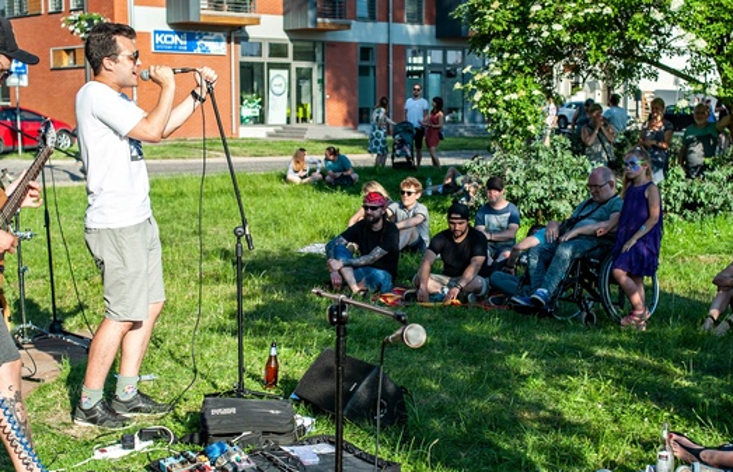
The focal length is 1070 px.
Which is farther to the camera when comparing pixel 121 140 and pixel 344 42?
pixel 344 42

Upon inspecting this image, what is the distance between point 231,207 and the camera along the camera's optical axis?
15436 millimetres

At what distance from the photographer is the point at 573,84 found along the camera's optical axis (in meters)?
15.7

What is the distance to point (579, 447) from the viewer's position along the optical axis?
5515mm

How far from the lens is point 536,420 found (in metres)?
5.97

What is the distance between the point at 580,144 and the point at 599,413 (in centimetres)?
861

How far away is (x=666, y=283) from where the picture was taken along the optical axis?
32.6 ft

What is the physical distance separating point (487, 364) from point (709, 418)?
1625mm

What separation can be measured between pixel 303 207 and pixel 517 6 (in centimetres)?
395

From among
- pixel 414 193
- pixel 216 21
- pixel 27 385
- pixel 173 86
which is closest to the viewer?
pixel 173 86

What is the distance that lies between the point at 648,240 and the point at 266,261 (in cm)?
430

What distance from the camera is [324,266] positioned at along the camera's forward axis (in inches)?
431

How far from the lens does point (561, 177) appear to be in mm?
12595

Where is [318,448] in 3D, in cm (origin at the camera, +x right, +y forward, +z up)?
(-24, 539, -108)

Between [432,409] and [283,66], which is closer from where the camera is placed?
[432,409]

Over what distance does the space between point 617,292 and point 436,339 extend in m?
2.26

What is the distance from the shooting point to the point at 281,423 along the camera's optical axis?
217 inches

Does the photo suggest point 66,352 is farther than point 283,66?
No

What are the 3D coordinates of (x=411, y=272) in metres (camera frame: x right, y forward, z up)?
(0.45, 10.75, -0.37)

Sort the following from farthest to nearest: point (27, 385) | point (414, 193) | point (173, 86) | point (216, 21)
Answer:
point (216, 21), point (414, 193), point (27, 385), point (173, 86)

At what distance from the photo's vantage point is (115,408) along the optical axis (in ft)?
19.4

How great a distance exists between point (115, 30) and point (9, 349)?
1.82 meters

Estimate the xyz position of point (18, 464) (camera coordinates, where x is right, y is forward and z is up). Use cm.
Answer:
(-148, 454, -97)
